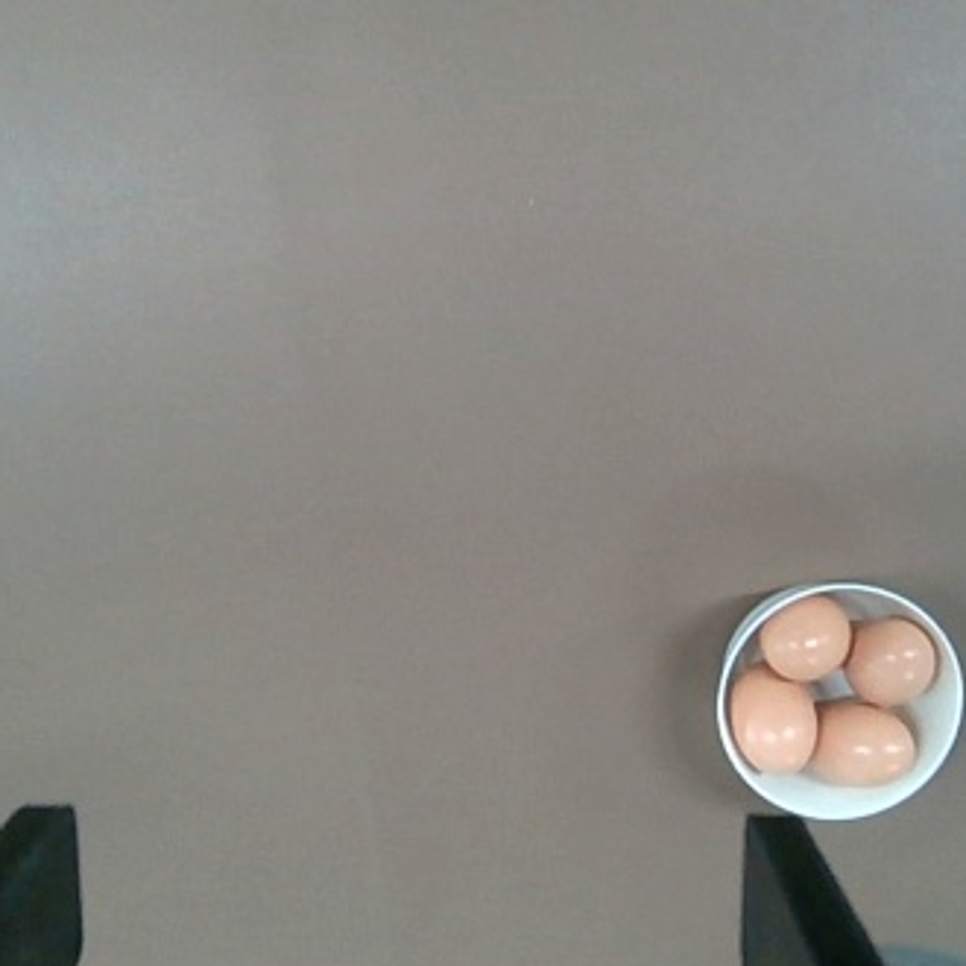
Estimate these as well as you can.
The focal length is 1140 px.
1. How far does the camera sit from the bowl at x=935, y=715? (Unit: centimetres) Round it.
The bowl at x=935, y=715 sits about 55 cm away.
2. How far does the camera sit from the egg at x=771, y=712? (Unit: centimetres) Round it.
The egg at x=771, y=712 sits about 54 cm away.
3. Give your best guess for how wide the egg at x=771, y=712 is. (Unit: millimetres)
roughly 40 mm
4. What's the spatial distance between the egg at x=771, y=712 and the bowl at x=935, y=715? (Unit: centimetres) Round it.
Around 8 cm, point to point.
